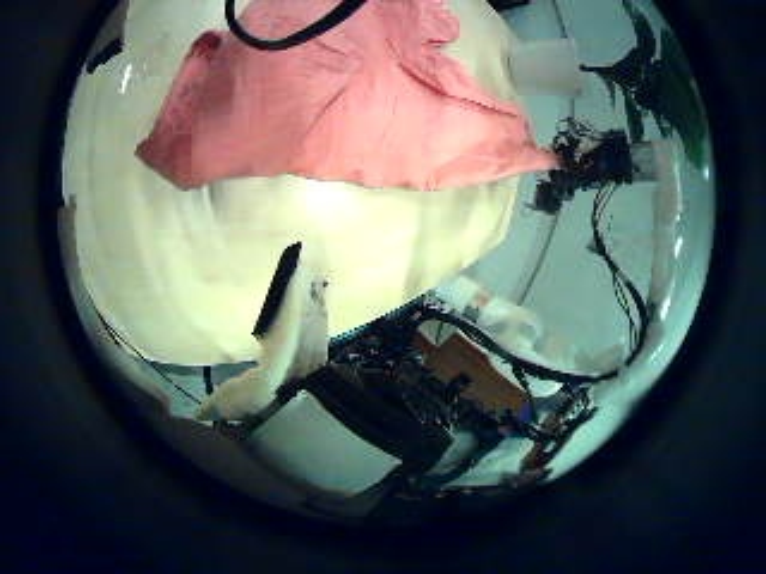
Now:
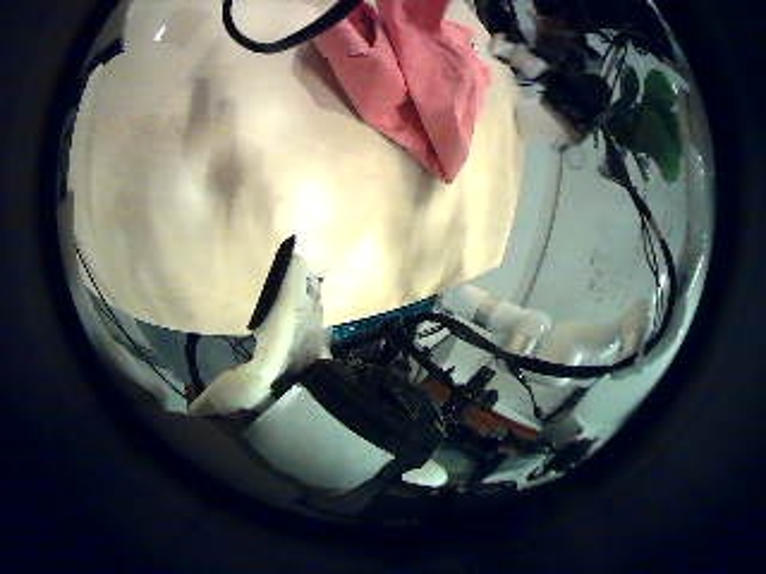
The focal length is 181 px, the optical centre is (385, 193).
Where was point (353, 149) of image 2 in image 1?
[248, 214]
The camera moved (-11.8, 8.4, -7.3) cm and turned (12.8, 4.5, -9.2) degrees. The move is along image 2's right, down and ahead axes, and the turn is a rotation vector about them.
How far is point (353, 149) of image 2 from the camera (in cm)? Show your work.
In image 1: (248, 214)
Lens distortion: too large to triangulate
Depth ~ 21.3 cm
